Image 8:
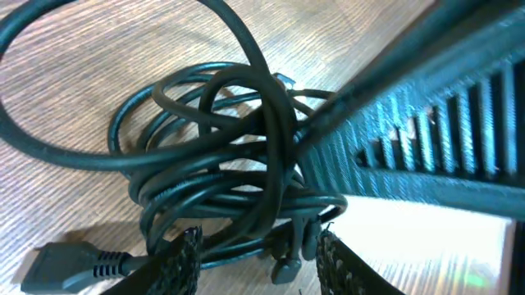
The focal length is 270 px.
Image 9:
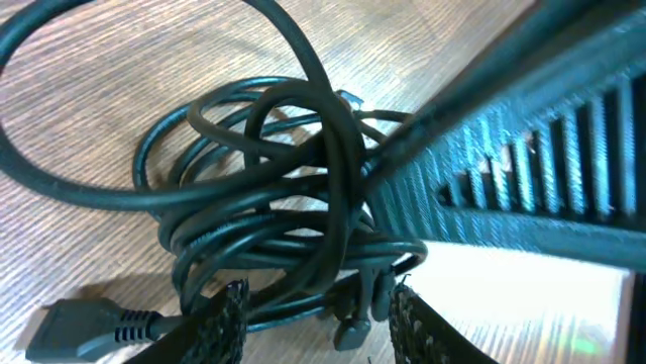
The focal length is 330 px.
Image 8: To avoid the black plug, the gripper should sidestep right.
